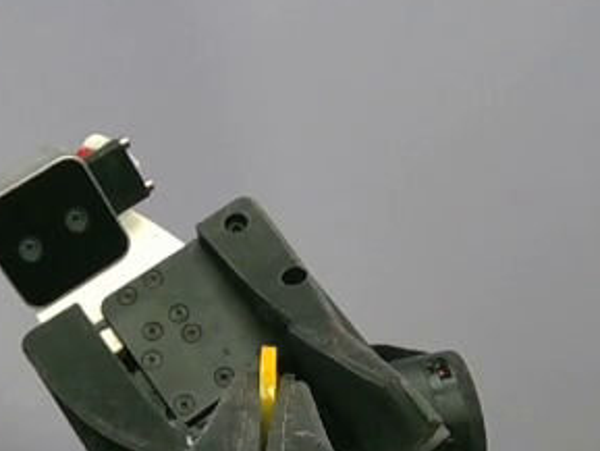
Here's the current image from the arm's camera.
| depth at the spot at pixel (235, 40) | 654 millimetres. |
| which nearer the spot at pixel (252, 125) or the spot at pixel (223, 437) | The spot at pixel (223, 437). |
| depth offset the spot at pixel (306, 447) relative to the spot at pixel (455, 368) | -231 millimetres. |
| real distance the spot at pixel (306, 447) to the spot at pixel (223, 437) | 12 millimetres. |
